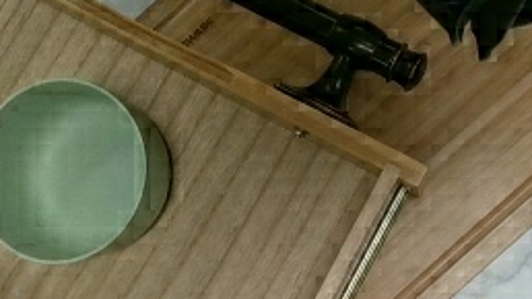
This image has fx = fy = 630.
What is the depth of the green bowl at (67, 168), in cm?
40.6
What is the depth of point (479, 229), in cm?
42.2
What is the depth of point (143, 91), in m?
0.438
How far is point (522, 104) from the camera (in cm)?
42.8
